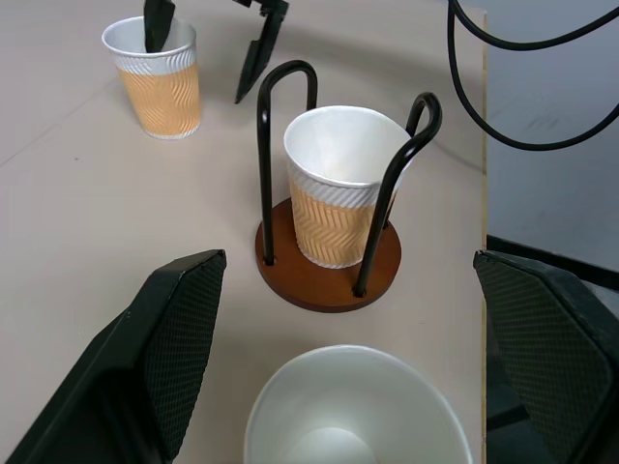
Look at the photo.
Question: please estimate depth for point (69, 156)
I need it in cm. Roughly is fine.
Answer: 33 cm.

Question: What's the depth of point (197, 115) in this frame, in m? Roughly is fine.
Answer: 0.35 m.

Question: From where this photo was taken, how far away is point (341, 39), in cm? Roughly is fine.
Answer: 49 cm.

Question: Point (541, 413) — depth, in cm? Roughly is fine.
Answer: 7 cm.

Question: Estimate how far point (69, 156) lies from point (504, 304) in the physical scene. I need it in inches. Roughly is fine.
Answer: 14 in.

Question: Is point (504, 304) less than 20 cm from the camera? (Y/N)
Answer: Y.

